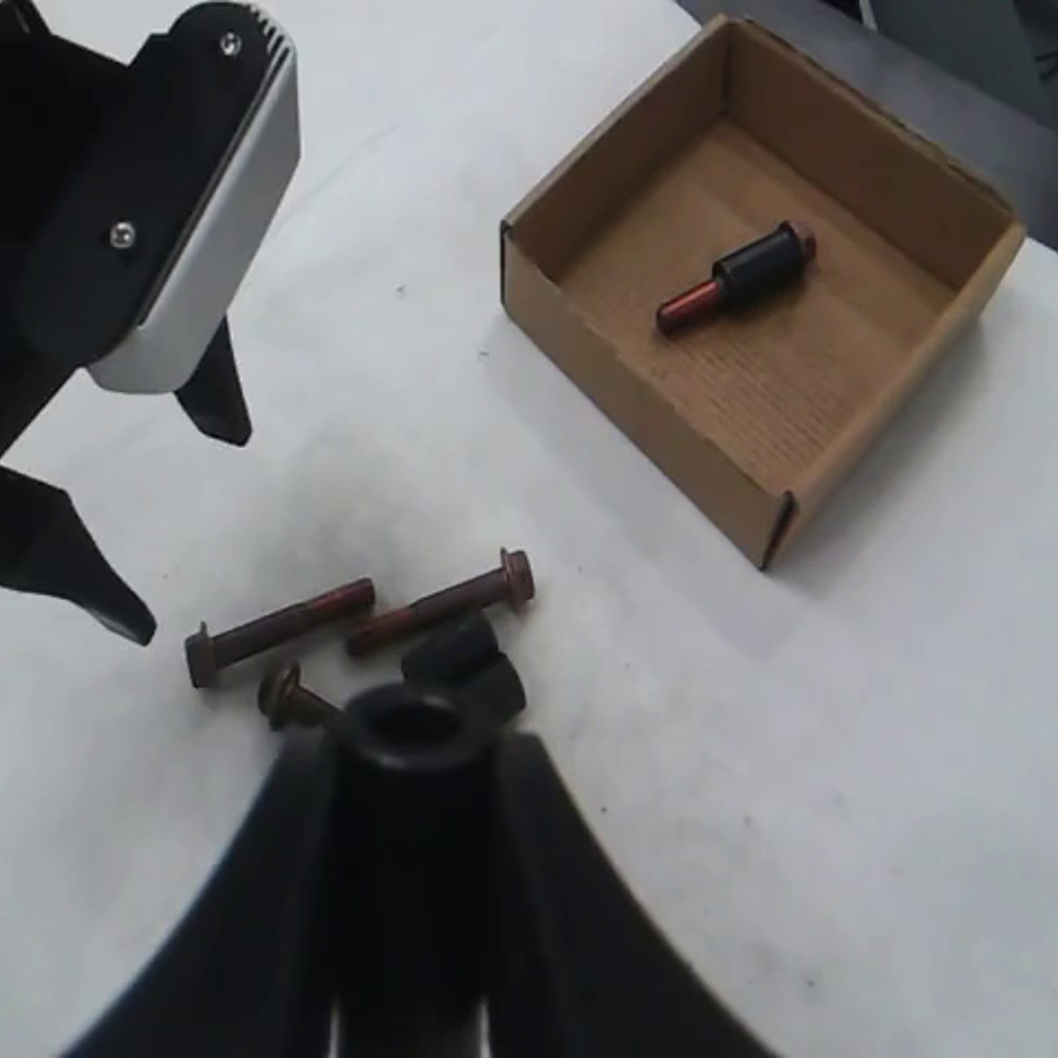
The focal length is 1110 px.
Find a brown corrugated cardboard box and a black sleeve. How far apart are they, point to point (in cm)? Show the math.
Brown corrugated cardboard box: at (640, 422), depth ≈ 37.4 cm
Black sleeve: at (452, 651), depth ≈ 34.1 cm
Gap in the image plane ≈ 9.6 cm
Depth gap = 37.4 − 34.1 = 3.3 cm
Straight-line distance = √(gap in the image plane² + depth gap²) = √(9.6² + 3.3²) = 10.2 cm
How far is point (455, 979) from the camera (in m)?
0.105
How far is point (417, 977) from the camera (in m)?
0.104
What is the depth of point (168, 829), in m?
0.345
